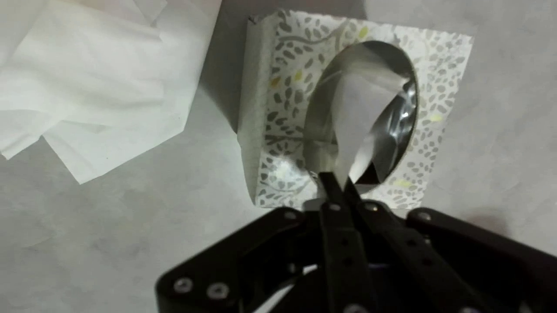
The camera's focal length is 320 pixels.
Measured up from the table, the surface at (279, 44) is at 4.9 in.
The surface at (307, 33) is 4.9 in above the table.
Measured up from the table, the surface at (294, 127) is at 4.9 in.
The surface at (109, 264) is 0.0 in above the table.
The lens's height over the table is 11.6 in.
